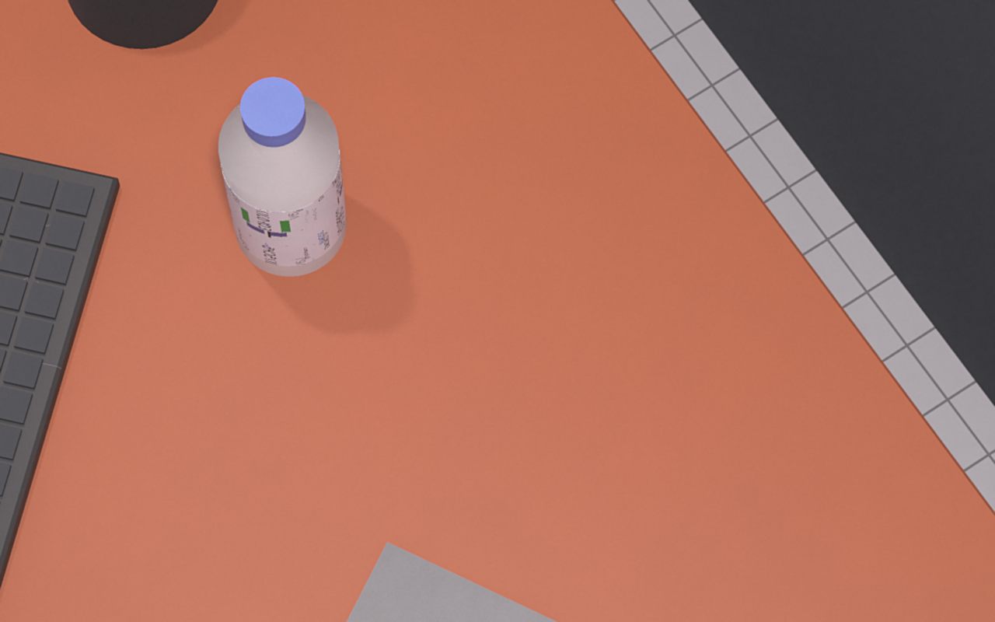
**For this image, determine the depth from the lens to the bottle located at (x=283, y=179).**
131 cm

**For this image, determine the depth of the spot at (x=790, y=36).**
200 cm

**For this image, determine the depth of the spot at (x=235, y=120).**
131 cm

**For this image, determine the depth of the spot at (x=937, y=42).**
177 cm

